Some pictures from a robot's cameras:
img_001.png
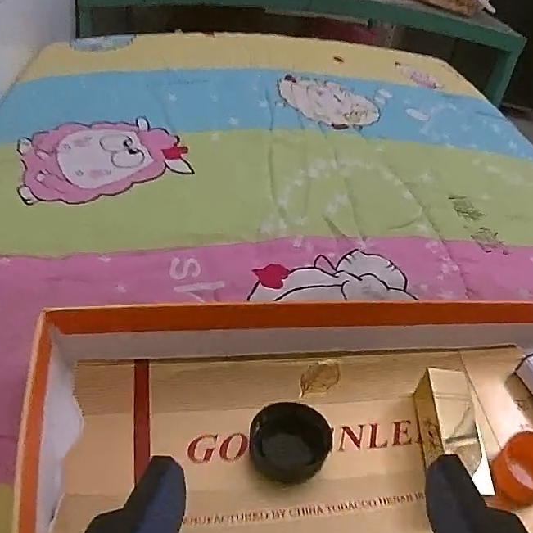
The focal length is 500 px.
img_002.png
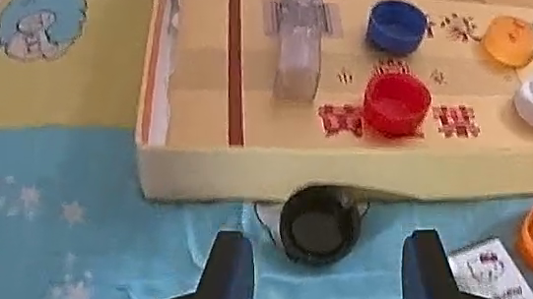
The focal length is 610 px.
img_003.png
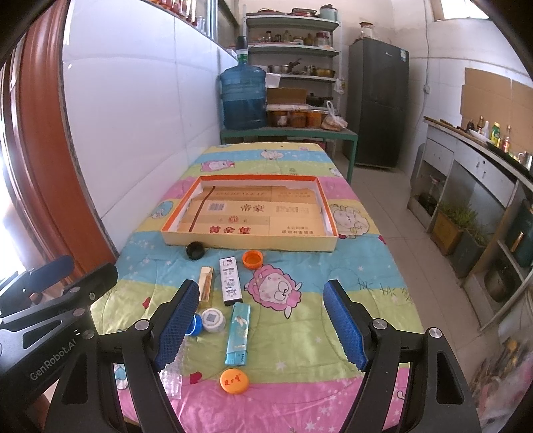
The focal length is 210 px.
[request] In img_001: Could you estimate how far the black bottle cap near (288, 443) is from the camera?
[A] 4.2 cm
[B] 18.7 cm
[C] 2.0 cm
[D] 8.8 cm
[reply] B
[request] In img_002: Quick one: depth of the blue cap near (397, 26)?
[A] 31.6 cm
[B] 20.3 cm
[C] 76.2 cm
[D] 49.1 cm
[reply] A
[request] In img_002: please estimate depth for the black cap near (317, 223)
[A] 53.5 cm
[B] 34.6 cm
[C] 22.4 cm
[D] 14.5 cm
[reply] C
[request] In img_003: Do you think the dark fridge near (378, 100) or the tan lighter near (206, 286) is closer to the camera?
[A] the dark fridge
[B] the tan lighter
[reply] B
